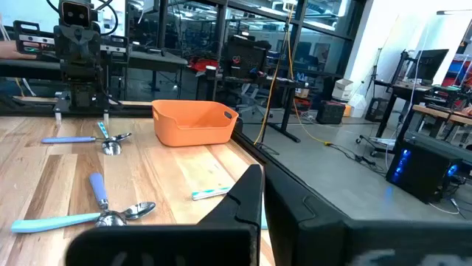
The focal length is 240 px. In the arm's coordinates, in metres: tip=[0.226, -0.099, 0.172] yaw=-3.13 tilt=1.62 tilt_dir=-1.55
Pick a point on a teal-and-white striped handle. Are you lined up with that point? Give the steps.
Teal-and-white striped handle: pixel (209, 193)
Spot straight below the gripper: below the image
Gap right in the image: about -0.034 m
Gap up in the image: about 0.255 m
Image right, in the arm's axes = (cos(yaw), sin(yaw)) = (cos(-3.13), sin(-3.13)) = (-1.000, -0.012)
Image up, in the arm's axes = (-sin(yaw), cos(yaw)) = (0.012, -1.000)
Move = gap right * image right + gap up * image up = -0.034 * (-1.000, -0.012) + 0.255 * (0.012, -1.000) = (0.037, -0.255) m
Target = tip + move = (0.226, -0.099) + (0.037, -0.255) = (0.263, -0.354) m
Distance to move = sqrt(0.037^2 + (-0.255)^2) = 0.258 m
Lined up (within 0.02 m)? 0.258 >= 0.02, so no
